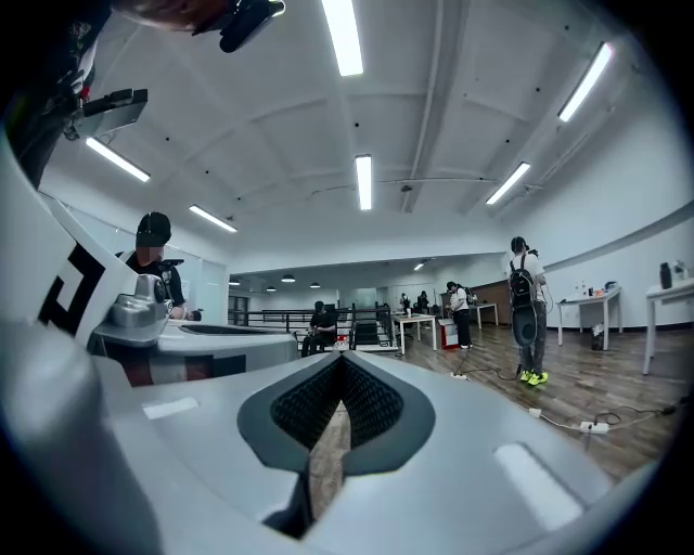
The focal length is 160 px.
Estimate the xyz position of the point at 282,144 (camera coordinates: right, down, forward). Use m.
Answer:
(-1.095, -2.220, 2.336)

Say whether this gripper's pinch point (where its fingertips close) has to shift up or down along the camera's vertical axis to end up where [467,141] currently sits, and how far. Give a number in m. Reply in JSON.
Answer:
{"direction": "up", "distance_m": 2.212}

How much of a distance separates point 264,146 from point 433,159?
3010mm

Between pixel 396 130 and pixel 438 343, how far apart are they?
4.541 metres

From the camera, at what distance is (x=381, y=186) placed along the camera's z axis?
3359 millimetres

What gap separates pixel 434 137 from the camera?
1.982m

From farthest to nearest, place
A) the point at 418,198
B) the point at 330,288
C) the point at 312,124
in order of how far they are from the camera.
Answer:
the point at 330,288 → the point at 418,198 → the point at 312,124

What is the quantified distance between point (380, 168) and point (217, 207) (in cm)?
408.9

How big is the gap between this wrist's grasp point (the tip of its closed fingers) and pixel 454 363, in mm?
3095

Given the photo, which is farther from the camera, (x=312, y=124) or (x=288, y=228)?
(x=288, y=228)

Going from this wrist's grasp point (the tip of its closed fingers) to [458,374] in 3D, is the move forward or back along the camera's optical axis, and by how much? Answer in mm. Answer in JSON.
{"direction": "forward", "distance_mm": 1720}

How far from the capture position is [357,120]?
194.0 cm

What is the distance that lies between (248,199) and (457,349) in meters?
5.921

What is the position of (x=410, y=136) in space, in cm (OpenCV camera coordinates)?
(103.7, -219.7, 210.3)

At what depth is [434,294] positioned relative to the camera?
541.0 centimetres

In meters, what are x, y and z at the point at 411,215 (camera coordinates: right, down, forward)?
(1.704, -1.496, 3.995)

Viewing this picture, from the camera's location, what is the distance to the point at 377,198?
12.362ft

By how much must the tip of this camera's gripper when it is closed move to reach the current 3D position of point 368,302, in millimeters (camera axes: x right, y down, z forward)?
(730, 927, 5159)

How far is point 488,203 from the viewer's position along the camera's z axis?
8.316 ft

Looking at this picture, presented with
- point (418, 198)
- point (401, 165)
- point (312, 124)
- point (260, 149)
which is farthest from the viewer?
point (418, 198)

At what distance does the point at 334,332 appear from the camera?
10.139 ft

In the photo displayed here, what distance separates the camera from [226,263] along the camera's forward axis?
4.468 meters

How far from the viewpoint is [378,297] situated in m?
5.370

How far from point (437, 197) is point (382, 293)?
10.769 ft

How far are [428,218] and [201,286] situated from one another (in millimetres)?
6256

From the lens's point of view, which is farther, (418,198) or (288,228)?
(288,228)

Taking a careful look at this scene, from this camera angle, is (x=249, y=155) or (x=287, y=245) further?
(x=287, y=245)
